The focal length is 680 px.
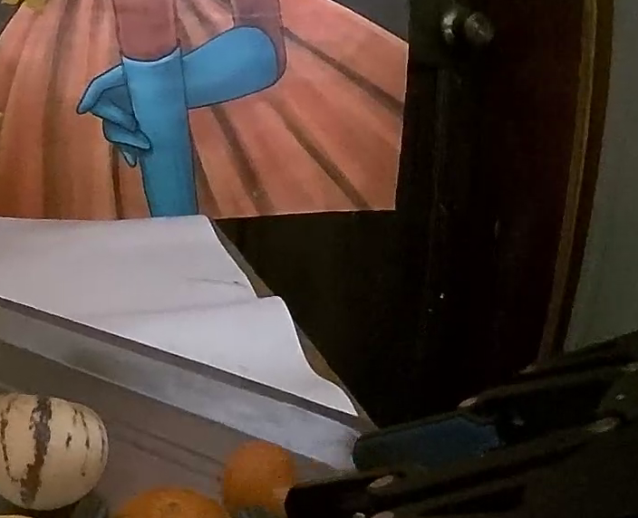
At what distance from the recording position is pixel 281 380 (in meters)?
0.33

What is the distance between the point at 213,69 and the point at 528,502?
0.76m

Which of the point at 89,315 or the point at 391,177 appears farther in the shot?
the point at 391,177

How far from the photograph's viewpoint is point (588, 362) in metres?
0.20

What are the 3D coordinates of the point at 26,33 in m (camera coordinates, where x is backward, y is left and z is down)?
(-0.710, 0.328, -0.279)

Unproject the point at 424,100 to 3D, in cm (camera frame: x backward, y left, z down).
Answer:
(-93.4, -15.5, -22.6)

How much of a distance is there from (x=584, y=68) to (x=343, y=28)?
1.024 ft

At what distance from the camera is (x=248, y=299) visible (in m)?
0.41

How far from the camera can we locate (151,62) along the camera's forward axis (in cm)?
77.8

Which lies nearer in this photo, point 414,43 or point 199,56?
point 199,56

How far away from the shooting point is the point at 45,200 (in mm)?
786

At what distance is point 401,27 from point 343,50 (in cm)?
9.4

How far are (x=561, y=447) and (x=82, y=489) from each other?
16.4 cm

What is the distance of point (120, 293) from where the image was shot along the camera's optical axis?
0.42 m

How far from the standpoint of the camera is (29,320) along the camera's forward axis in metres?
0.34

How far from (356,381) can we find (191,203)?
1.313ft

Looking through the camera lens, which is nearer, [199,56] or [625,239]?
[625,239]

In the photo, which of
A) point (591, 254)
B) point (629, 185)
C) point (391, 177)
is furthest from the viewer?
point (391, 177)

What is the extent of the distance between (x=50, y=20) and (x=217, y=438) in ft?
2.06

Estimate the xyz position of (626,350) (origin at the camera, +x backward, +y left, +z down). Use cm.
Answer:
(-19.2, -9.7, 2.5)

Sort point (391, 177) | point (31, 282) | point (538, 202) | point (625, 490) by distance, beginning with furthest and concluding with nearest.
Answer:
point (391, 177) > point (538, 202) > point (31, 282) > point (625, 490)

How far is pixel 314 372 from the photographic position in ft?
1.14

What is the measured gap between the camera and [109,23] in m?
0.74
